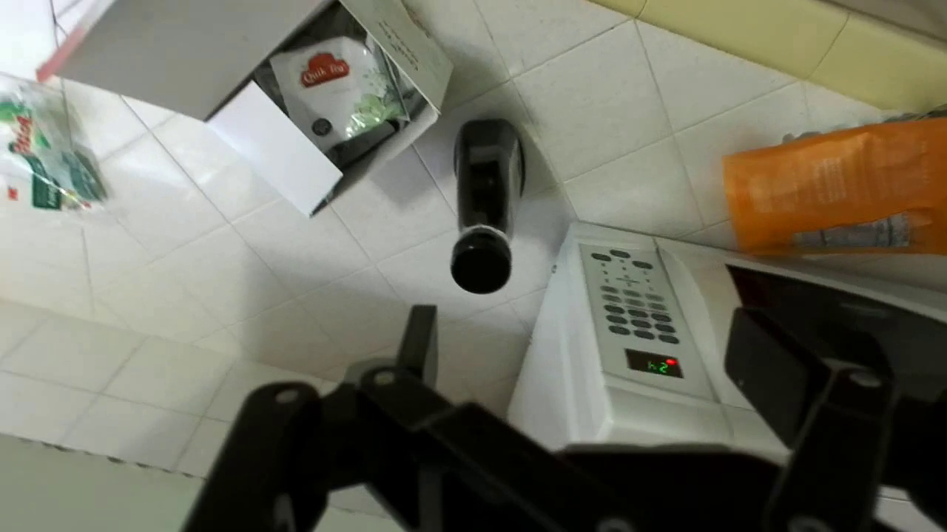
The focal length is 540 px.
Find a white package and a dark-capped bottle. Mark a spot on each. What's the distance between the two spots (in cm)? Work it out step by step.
White package: at (332, 89), depth ≈ 38.8 cm
Dark-capped bottle: at (484, 185), depth ≈ 40.7 cm
Offset across the image ≈ 12.8 cm
Depth offset = 40.7 - 38.8 = 1.9 cm
Total distance = √(offset across the image² + depth offset²) = √(12.8² + 1.9²) = 12.9 cm
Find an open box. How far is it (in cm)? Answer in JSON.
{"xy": [395, 49], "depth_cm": 35.2}
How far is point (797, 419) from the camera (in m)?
0.126
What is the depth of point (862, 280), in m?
0.532
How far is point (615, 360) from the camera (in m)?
0.370
